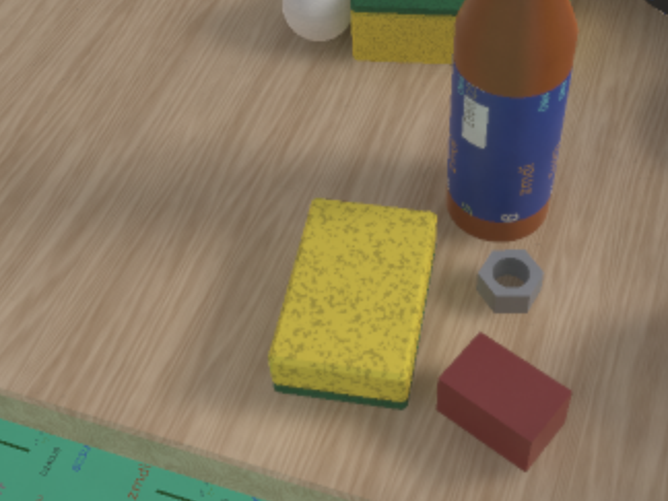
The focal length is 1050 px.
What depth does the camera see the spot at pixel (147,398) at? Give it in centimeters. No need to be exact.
45 centimetres.
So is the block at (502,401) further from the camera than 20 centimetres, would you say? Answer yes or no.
Yes.
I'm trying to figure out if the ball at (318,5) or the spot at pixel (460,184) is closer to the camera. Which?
The spot at pixel (460,184).
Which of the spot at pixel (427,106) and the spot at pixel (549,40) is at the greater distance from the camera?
The spot at pixel (427,106).
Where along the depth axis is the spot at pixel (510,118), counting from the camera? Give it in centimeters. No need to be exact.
43 centimetres.
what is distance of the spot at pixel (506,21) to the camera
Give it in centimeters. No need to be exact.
40 centimetres.
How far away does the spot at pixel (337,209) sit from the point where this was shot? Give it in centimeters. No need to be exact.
48 centimetres.
